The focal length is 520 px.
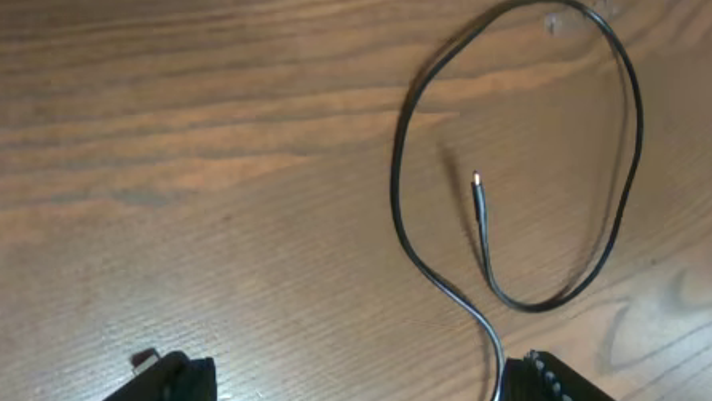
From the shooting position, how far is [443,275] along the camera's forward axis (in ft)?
1.080

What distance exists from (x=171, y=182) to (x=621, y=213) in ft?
1.069

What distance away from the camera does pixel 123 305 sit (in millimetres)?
251

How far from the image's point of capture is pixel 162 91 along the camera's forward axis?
26.1 cm

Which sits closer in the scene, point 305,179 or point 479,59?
point 305,179

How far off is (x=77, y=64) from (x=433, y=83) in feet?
0.658

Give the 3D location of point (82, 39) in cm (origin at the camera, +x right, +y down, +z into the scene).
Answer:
(-13.0, -7.7, 24.7)

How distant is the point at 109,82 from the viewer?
25.1cm

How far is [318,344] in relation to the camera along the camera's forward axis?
293mm

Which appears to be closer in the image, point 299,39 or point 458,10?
point 299,39

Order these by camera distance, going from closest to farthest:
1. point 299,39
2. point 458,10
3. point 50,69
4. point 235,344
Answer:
point 50,69 → point 235,344 → point 299,39 → point 458,10

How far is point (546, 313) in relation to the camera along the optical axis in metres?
0.366

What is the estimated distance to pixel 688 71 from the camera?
444mm

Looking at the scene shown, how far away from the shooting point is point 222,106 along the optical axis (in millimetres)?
274

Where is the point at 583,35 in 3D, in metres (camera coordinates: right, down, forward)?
(0.173, -0.125, 0.390)

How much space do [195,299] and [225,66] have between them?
0.123 m

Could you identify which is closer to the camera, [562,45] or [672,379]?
[562,45]

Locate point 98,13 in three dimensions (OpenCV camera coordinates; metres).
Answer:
(-0.125, -0.090, 0.250)

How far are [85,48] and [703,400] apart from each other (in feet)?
1.736

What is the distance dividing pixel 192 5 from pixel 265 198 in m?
0.108

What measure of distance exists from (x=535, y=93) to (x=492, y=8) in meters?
0.067

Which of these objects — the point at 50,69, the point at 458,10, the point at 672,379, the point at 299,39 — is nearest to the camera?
the point at 50,69

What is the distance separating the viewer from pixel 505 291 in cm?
35.0
